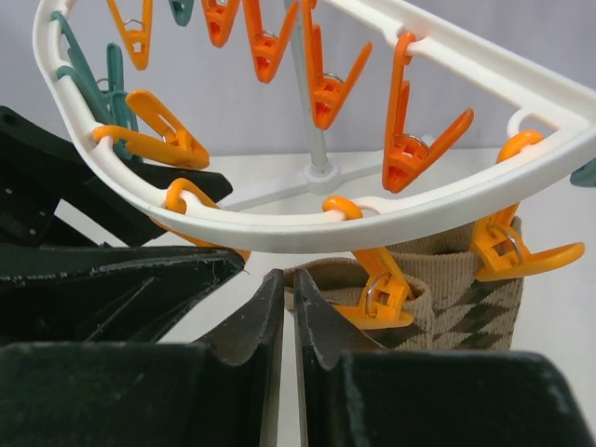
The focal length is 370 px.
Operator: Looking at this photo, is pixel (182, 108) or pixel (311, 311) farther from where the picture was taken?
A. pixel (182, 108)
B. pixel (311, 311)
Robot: A
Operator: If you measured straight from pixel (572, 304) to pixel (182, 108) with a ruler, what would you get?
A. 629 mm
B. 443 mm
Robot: A
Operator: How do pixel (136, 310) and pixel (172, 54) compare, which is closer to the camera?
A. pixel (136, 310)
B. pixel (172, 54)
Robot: A
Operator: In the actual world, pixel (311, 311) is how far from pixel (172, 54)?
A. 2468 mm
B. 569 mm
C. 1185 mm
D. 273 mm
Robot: B
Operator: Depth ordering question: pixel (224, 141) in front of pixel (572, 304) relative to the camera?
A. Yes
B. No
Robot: B
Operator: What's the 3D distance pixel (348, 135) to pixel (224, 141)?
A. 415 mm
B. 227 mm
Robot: B
